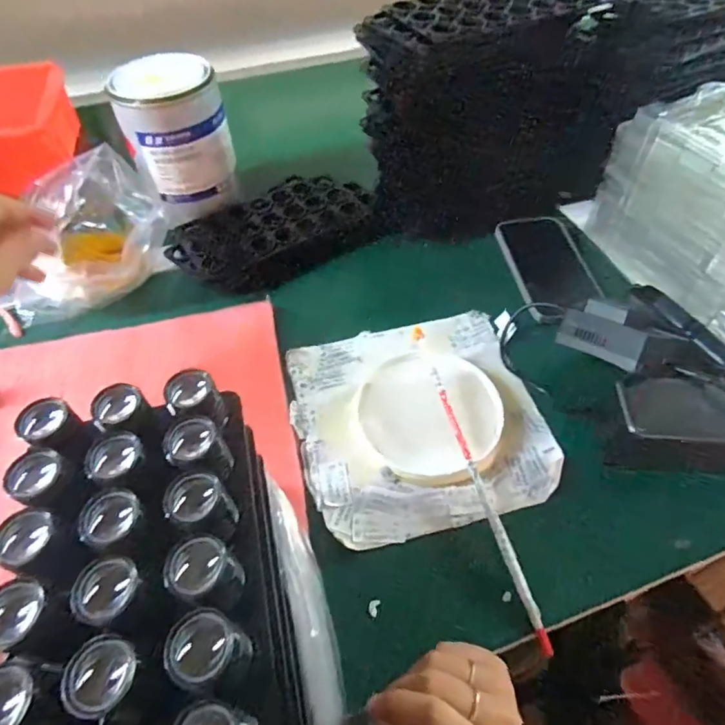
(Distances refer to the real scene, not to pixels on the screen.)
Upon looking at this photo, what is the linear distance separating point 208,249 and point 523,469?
14.54 inches

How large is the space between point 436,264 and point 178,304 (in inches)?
10.83

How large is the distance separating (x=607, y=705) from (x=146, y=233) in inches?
27.27

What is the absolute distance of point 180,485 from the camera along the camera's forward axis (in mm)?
204

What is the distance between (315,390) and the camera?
0.44 m

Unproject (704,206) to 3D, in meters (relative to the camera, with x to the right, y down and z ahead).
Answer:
(0.291, -0.133, 0.427)

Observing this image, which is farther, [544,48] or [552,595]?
[544,48]

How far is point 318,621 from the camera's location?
0.31 m

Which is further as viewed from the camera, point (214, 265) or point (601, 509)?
point (214, 265)

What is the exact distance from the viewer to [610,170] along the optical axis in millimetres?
497

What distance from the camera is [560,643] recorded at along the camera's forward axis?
565 millimetres

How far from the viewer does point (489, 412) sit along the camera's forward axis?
40.8cm

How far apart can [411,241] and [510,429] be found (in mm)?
238

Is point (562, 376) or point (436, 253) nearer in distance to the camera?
point (562, 376)

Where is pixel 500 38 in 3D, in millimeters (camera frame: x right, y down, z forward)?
(128, -301, 466)

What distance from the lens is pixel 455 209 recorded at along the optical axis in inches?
21.78

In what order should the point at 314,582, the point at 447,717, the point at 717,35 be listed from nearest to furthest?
the point at 447,717
the point at 314,582
the point at 717,35

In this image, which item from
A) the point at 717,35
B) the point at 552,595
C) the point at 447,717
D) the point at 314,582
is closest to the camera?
the point at 447,717

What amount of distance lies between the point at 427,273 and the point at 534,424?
21.0cm

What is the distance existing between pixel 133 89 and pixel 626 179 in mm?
496

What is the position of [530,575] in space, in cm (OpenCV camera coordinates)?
(14.3, 18.2, 42.8)

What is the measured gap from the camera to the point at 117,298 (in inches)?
20.08

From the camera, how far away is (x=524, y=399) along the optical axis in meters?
0.43
